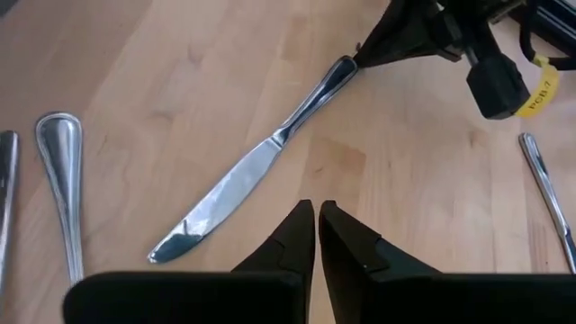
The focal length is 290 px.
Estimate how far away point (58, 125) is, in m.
0.161
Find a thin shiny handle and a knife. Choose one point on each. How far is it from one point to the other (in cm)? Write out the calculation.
Thin shiny handle: pixel (343, 71), depth: about 25.0 cm
Knife: pixel (219, 203), depth: about 18.2 cm
Gap across the image: about 13.7 cm
Depth gap = 25.0 - 18.2 = 6.8 cm
Total distance = sqrt(gap across the image^2 + depth gap^2) = sqrt(13.7^2 + 6.8^2) = 15.3 cm
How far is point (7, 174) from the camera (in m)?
0.148
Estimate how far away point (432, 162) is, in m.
0.261
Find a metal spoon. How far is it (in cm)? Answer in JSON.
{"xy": [58, 127], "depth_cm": 16.1}
